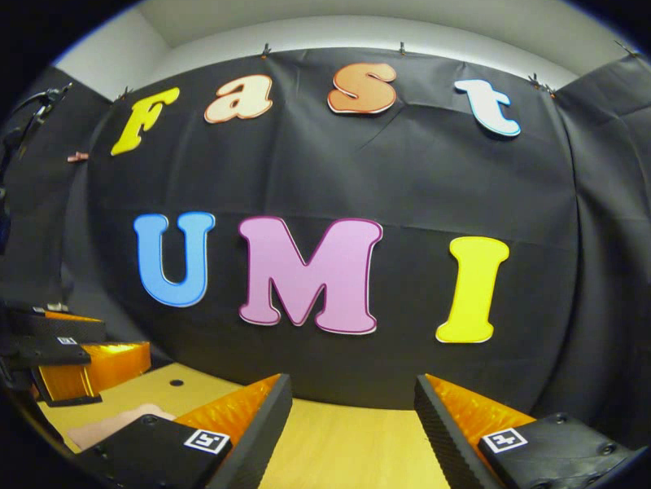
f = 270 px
(1) Report the point-to-point distance between the surface at (188,222) and the surface at (313,327).
Solution: Approx. 475 millimetres
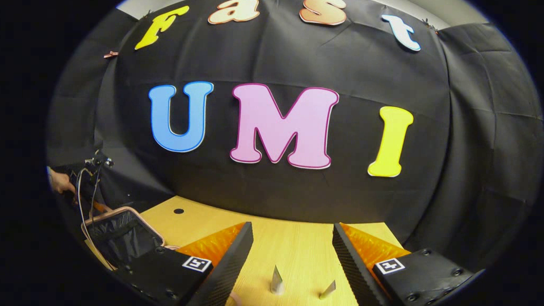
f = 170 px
(2) Report the point-to-point distance between the surface at (231,166) and the surface at (281,33).
Solution: Approx. 583 millimetres
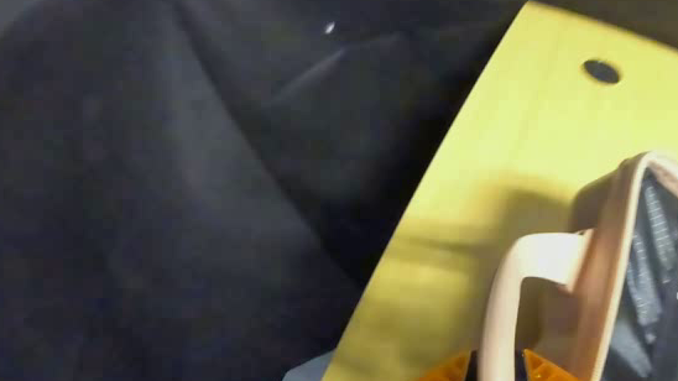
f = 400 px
(3) Report the point-to-point distance between the surface at (377,12) and the surface at (478,254).
Solution: Approx. 388 millimetres
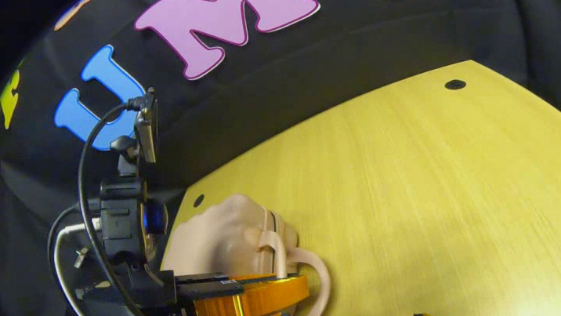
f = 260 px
(4) Report the point-to-point distance between the surface at (451,212) and the surface at (524,159).
Solution: Approx. 170 millimetres
